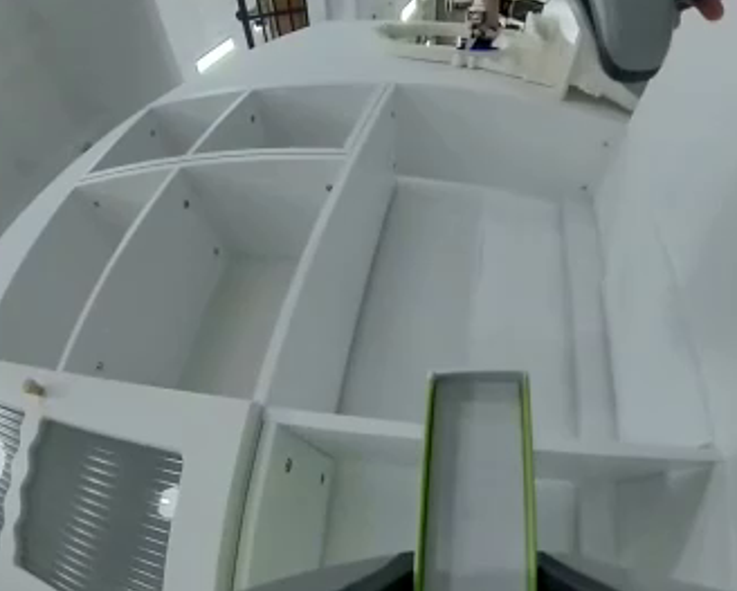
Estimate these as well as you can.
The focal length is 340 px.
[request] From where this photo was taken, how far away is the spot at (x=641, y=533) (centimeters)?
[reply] 29.2
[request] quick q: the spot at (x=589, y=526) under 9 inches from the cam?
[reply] No.
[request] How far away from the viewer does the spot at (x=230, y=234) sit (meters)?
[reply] 0.750
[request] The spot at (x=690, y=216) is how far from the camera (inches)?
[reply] 14.3
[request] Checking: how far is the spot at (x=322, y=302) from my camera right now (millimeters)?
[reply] 479
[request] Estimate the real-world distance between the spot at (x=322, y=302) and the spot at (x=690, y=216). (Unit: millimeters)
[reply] 549
